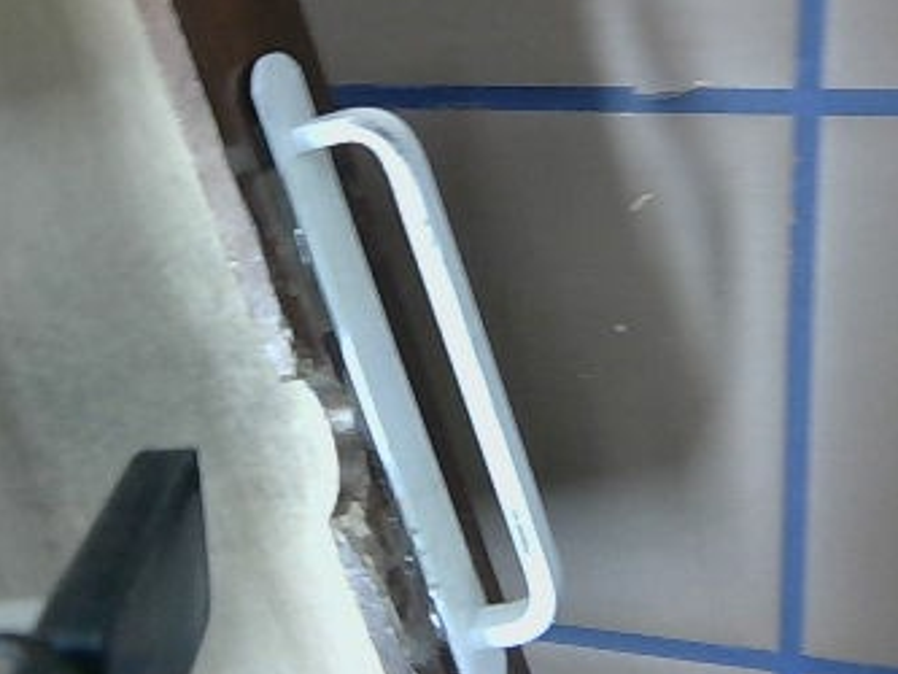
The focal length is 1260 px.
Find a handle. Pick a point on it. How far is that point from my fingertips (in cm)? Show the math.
Where the fingertips would meet: at (581, 466), depth ≈ 15.9 cm
Handle: at (303, 136), depth ≈ 34.1 cm
Ahead = object depth - fingertip depth = 34.1 - 15.9 = 18.2 cm
Right of the fingertips ≈ -6.2 cm
Down from the fingertips ≈ -4.5 cm
Distance = √(ahead² + right² + down²) = √(18.2² + (-6.2)² + (-4.5)²) = 19.7 cm
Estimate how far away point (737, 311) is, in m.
0.482
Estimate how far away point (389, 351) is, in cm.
35.8
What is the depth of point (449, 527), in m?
0.367
